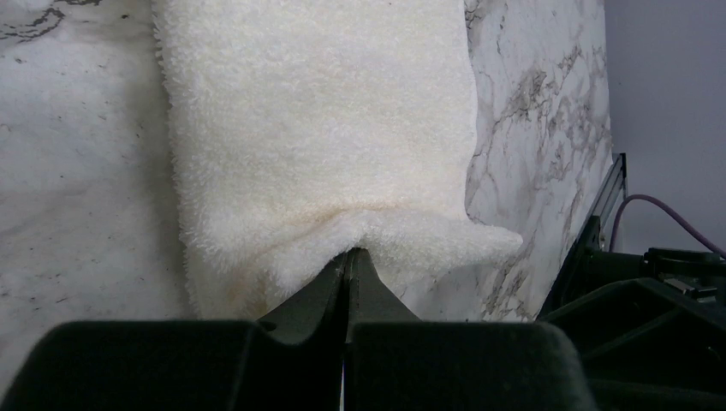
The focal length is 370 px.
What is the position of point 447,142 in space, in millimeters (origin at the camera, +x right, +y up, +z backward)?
(41, 34, -186)

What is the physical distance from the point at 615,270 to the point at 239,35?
0.464m

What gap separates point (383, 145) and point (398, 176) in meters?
0.016

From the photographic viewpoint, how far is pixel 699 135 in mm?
568

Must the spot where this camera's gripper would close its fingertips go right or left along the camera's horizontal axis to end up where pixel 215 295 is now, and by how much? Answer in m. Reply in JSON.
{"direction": "left", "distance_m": 0.038}

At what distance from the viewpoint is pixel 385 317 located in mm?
80

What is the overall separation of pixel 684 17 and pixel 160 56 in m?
0.678

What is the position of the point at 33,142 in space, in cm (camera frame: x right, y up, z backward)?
(-7.7, 1.6, -8.5)

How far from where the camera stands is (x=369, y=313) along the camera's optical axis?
0.270 feet

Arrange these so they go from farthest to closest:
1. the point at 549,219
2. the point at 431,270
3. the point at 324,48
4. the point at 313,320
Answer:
the point at 549,219 > the point at 431,270 > the point at 324,48 > the point at 313,320

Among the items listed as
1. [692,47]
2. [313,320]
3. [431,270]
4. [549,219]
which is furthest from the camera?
[692,47]

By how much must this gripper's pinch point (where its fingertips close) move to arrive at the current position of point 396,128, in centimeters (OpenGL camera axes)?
(2.0, 5.4, -1.1)

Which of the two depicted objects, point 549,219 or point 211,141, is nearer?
point 211,141

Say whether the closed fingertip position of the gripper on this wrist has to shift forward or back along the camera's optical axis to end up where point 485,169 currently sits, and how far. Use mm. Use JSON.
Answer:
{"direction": "forward", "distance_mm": 112}

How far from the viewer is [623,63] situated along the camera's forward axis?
0.571m

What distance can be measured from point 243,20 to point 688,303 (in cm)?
19.3

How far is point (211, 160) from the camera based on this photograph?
0.354 feet

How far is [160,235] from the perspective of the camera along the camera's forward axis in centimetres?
10.6

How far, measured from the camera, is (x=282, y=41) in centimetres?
12.0

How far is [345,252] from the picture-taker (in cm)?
13.7

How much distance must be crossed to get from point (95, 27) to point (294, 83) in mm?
55

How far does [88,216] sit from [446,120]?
15.0 centimetres

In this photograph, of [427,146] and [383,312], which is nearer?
[383,312]

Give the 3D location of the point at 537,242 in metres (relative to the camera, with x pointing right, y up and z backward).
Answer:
(0.161, -0.031, -0.348)

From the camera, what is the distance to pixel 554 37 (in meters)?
0.365

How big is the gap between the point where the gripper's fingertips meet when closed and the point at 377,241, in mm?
16

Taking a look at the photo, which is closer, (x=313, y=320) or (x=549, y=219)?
(x=313, y=320)
